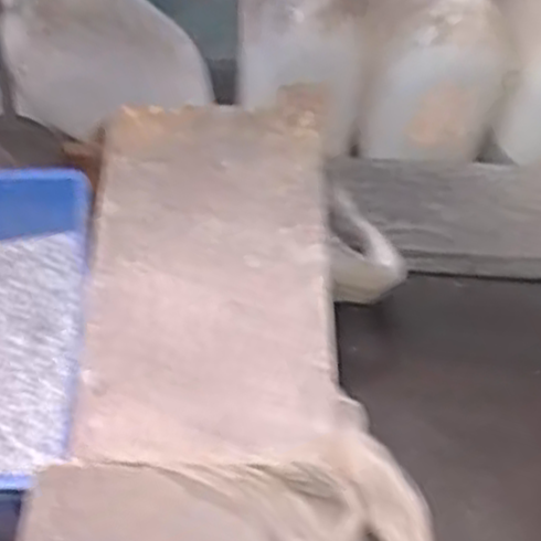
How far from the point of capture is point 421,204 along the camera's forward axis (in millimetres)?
1668

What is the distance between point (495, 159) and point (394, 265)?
17.64 inches

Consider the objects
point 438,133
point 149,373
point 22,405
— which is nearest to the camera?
point 149,373

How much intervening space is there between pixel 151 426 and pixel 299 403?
0.605 feet

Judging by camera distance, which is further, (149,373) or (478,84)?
(478,84)

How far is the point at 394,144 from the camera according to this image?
171.9cm

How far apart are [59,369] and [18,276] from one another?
213 mm

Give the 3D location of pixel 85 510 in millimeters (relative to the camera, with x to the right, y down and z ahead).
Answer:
(-211, 276, 954)

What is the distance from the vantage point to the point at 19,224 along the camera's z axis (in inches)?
56.36

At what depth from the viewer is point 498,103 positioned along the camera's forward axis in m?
1.681

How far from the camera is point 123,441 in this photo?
1.025 m

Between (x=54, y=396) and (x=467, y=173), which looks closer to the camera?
(x=54, y=396)

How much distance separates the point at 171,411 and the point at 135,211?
1.027ft

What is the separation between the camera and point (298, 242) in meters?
1.230

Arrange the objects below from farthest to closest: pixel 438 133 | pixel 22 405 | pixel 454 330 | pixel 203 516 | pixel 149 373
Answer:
pixel 438 133
pixel 454 330
pixel 22 405
pixel 149 373
pixel 203 516

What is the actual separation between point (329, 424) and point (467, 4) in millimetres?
880

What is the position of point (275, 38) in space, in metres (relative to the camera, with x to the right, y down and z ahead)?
(0.004, -0.420, 1.616)

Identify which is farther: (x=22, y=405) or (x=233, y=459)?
(x=22, y=405)

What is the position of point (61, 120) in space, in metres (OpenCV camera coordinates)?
(-0.433, -0.309, 1.762)

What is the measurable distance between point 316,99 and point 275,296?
641 mm

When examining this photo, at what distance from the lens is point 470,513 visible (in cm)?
136.9

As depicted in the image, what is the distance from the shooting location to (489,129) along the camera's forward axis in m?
1.712

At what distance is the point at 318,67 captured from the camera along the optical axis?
5.380 ft
